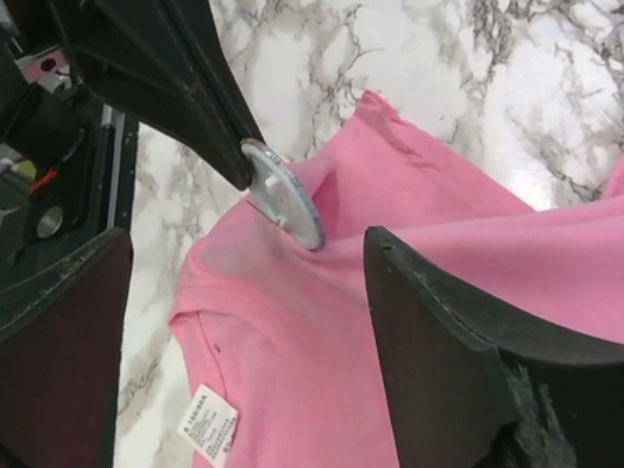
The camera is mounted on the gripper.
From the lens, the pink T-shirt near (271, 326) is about 12.7 inches away.
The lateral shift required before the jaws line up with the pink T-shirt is 0.3 inches right.
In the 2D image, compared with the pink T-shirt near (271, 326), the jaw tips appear higher.
